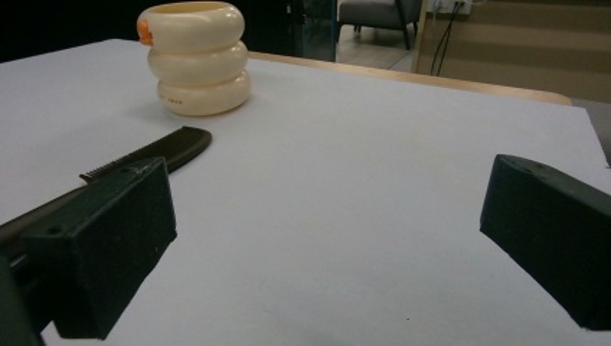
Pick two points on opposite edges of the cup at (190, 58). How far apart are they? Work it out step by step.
Physical size ≈ 9.5 cm
Endpoints: (149, 63), (247, 53)
Size in pixels = √((247 - 149)² + (63 - 53)²) = 99 px
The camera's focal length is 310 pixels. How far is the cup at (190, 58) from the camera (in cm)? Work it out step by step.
Distance from the camera = focal length × physical size / size in pixels = 310 × 9.5 / 99 = 29.7 cm
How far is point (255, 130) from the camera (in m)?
0.304
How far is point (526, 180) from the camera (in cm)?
7.5
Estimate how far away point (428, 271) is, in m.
0.165
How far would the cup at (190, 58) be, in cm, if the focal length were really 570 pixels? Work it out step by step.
Distance from the camera = focal length × physical size / size in pixels = 570 × 9.5 / 99 = 54.7 cm
